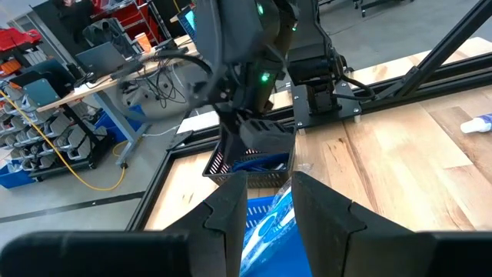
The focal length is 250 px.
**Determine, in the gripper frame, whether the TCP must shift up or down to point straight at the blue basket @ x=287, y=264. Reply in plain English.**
To aim directly at the blue basket @ x=287, y=264, the end effector must shift, in its own frame, down.

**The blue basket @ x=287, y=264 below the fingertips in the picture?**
Yes.

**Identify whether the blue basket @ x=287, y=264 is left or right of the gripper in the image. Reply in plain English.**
In this image, the blue basket @ x=287, y=264 sits on the gripper's right.

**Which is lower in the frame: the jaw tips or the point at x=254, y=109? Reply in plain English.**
In the frame, the jaw tips appear lower than the point at x=254, y=109.

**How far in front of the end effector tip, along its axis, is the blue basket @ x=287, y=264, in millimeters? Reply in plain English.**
The remaining forward travel before the fingers are even with the blue basket @ x=287, y=264 is 145 mm.

